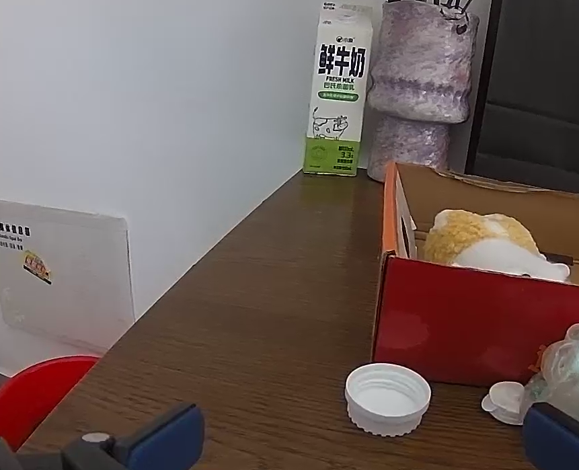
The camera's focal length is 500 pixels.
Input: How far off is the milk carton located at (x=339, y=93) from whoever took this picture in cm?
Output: The milk carton located at (x=339, y=93) appears at a camera distance of 63.4 cm.
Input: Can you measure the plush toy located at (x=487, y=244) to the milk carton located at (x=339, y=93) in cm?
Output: The real-world distance between the plush toy located at (x=487, y=244) and the milk carton located at (x=339, y=93) is approximately 37.8 cm.
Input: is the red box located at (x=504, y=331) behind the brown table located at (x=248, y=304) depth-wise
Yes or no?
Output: no
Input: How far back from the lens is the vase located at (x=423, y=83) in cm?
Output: The depth at the vase located at (x=423, y=83) is 57.2 cm.
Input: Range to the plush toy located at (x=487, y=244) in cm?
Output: The distance from the camera to the plush toy located at (x=487, y=244) comes out to 31.4 cm.
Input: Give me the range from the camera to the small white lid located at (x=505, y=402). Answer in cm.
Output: The camera sees the small white lid located at (x=505, y=402) at a depth of 22.7 cm.
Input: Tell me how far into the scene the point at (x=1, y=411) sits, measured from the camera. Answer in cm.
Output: The point at (x=1, y=411) is at a depth of 82.0 cm.
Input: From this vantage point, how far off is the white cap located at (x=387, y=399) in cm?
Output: The white cap located at (x=387, y=399) has a depth from the camera of 22.2 cm.
